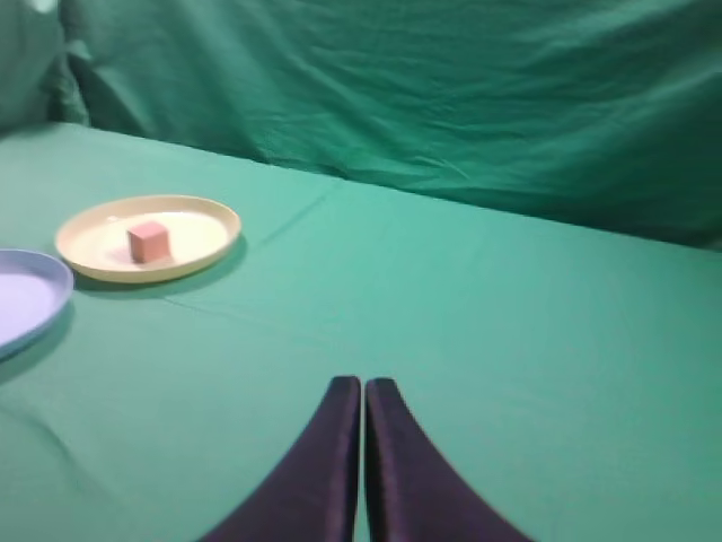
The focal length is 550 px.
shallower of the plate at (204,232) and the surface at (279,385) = The surface at (279,385)
